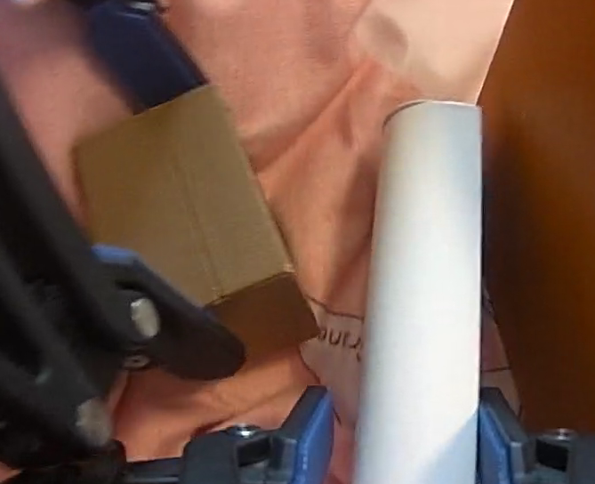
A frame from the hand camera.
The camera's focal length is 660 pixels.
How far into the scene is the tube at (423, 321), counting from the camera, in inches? From where the picture was taken, the tube at (423, 321) is about 5.3 inches away.
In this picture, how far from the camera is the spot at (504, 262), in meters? The estimated depth of the spot at (504, 262) from the camera is 0.193 meters.
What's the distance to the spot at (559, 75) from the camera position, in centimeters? Along the camera's viewing axis, the spot at (559, 75) is 14.1 centimeters out.
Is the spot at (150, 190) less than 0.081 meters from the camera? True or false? false
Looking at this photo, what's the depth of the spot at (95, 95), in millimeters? The z-distance from the camera to the spot at (95, 95) is 173 millimeters.
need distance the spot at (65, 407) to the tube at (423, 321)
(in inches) The direct distance between the spot at (65, 407) and the tube at (423, 321) works out to 3.0 inches.
